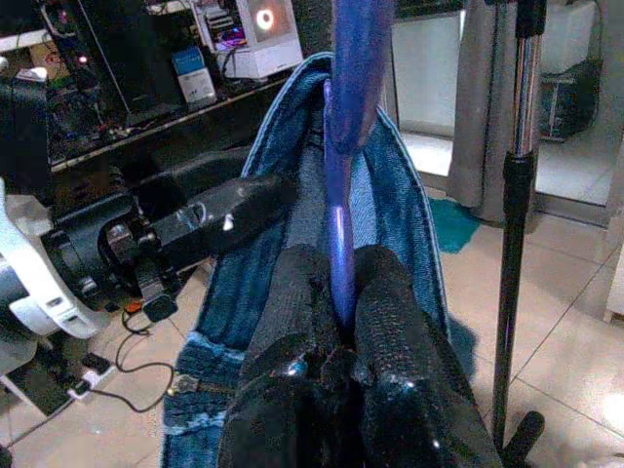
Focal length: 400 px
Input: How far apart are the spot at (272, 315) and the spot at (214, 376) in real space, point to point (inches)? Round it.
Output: 5 in
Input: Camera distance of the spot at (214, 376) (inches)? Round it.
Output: 7 in
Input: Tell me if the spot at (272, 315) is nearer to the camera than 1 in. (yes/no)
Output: No
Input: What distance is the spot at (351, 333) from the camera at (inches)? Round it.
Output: 3 in
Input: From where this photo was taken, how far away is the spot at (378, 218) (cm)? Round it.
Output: 16 cm
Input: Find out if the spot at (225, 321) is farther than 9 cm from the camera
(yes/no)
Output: Yes
